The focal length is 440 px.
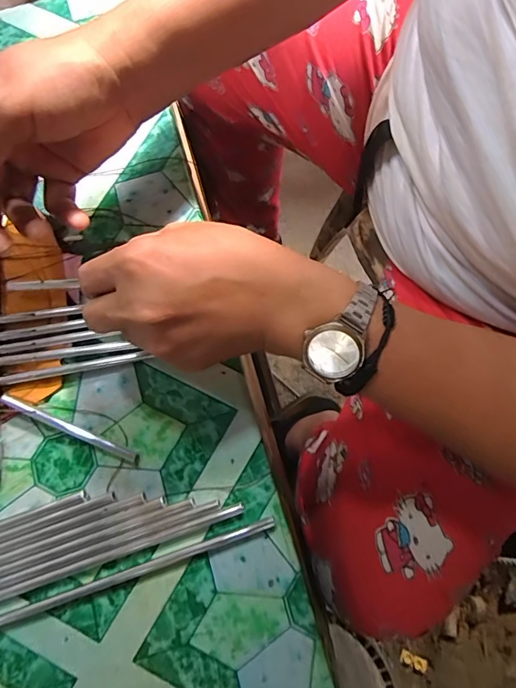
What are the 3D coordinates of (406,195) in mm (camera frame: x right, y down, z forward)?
(120, -121, 344)

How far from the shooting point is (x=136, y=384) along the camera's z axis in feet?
1.011

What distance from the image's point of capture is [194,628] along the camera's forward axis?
11.68 inches

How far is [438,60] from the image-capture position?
217mm

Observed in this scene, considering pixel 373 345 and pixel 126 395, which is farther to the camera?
pixel 126 395

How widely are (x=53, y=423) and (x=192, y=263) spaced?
16.0 centimetres

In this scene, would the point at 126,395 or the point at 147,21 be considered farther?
the point at 126,395

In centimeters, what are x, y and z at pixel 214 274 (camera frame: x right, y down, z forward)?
(-2.2, -3.7, 22.7)

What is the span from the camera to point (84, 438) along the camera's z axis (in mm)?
309

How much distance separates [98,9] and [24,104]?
0.188 meters

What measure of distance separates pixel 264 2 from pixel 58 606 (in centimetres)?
39.0

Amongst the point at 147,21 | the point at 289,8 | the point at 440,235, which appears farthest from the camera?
the point at 440,235

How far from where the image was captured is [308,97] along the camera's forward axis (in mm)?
412

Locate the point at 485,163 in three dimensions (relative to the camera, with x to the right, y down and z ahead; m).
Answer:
(0.119, -0.094, 0.216)

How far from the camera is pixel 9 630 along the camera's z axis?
0.304 m

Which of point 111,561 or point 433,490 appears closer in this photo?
point 111,561

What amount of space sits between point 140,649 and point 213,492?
0.101m

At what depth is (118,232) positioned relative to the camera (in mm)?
315

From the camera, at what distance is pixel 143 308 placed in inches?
8.71

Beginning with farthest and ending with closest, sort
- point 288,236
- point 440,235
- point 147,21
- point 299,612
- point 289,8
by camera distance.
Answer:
point 288,236 > point 440,235 > point 299,612 > point 289,8 > point 147,21

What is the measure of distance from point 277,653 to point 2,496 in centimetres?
20.0

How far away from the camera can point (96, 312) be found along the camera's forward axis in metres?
0.245

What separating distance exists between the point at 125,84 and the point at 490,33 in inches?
7.21
